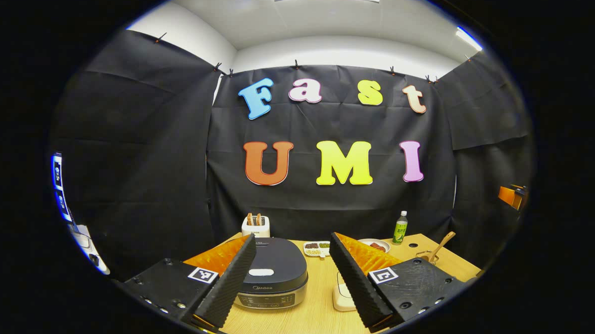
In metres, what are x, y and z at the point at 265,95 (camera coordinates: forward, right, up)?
(0.996, -0.222, 0.565)

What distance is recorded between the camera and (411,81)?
83.1cm

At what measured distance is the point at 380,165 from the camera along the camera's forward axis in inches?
33.79

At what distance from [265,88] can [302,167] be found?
2.281 feet

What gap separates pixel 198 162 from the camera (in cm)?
87.9

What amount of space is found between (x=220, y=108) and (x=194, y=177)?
57.6 centimetres

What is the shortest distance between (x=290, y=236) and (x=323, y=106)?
920 mm

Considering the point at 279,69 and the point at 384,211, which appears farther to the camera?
the point at 279,69

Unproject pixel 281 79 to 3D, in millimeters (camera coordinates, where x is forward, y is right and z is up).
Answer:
(992, -118, 713)

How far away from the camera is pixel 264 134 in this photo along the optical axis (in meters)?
0.968

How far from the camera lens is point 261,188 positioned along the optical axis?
36.11 inches

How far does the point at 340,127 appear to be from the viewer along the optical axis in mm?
903

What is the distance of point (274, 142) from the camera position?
3.133ft

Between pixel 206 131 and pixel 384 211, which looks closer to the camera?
pixel 384 211

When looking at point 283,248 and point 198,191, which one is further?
point 198,191

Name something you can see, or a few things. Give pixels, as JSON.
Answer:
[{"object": "desk", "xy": [304, 323]}]

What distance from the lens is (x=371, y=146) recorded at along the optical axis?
87.2cm

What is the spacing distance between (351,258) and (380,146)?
3.021 ft
